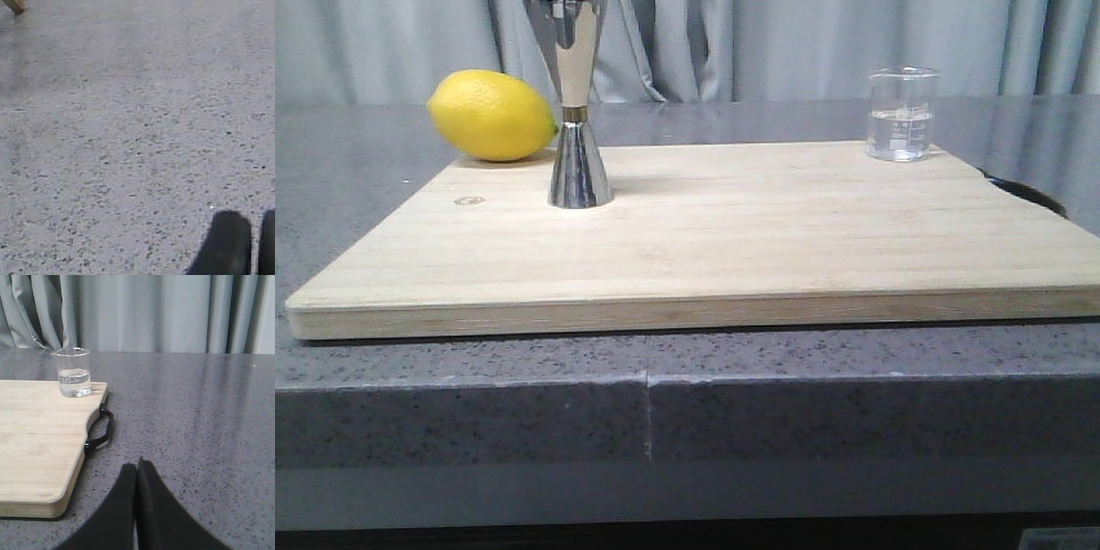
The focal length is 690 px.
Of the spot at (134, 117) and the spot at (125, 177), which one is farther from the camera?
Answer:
the spot at (134, 117)
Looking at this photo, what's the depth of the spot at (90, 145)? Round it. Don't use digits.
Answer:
forty centimetres
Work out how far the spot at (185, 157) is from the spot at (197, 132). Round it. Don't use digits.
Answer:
three centimetres
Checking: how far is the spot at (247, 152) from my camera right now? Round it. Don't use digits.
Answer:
thirty-five centimetres
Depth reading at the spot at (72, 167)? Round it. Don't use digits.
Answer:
thirty-eight centimetres
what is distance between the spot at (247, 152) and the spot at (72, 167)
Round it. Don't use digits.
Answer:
nine centimetres
